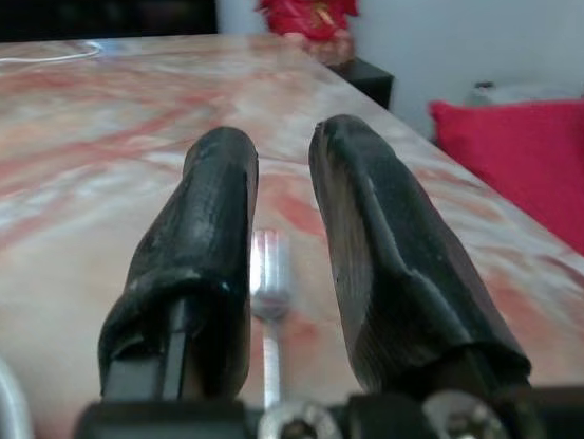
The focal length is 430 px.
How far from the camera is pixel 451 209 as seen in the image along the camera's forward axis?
0.309m

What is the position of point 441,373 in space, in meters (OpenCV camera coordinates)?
(0.026, 0.027, 0.076)

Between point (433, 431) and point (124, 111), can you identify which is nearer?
point (433, 431)

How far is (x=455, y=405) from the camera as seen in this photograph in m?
0.066

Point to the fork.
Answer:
[269, 279]

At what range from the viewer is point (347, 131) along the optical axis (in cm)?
8.9

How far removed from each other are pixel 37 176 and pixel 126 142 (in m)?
0.087

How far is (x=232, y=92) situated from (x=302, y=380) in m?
0.422

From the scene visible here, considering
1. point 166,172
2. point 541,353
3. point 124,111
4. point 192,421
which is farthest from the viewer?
point 124,111

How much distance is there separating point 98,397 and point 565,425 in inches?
6.58

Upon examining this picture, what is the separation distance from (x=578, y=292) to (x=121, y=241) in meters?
0.268

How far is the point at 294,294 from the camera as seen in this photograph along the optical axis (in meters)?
0.228

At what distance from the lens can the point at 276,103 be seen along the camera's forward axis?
1.633 feet

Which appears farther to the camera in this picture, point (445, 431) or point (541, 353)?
point (541, 353)

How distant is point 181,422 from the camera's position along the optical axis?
5.8 centimetres

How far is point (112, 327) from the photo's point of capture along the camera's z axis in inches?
2.85

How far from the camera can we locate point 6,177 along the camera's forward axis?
13.03 inches

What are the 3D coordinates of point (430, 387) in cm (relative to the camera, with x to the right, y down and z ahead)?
(2.5, 3.1, 7.9)
